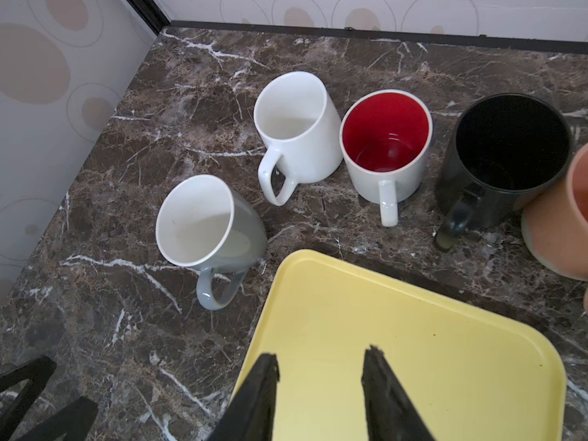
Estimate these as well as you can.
The gripper-frame move from the fingertips to the white mug at [297, 117] is 2 cm to the left, 3 cm up and 27 cm forward.
Looking through the camera, the black mug at [508, 154] is about 26 cm away.
Measured at the fingertips, my distance to the yellow tray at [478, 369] is 22 cm.
To aim the arm at the black mug at [508, 154], jog it 19 cm to the right and 1 cm up.
